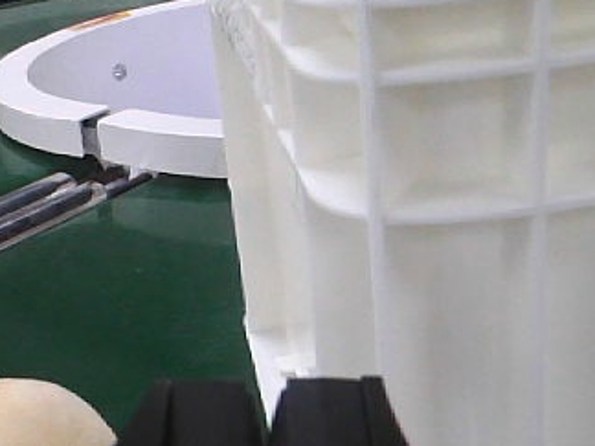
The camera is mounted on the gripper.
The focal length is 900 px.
proximity winner pixel column 171, row 17 vs pixel column 421, row 375:
pixel column 421, row 375
real distance pixel column 421, row 375 to pixel column 149, row 272:
381 millimetres
depth reading for pixel column 474, row 167:
162 millimetres
